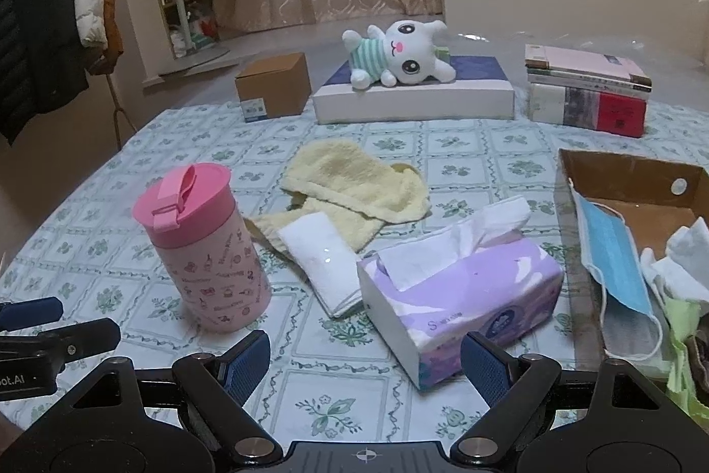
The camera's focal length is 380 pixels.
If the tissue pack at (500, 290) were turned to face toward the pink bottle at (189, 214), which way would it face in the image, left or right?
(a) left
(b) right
a
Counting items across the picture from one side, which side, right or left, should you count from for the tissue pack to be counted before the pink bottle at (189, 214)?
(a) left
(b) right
b
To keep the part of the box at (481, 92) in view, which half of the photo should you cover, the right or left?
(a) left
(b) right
a
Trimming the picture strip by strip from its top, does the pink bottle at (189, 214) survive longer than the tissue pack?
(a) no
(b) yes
a
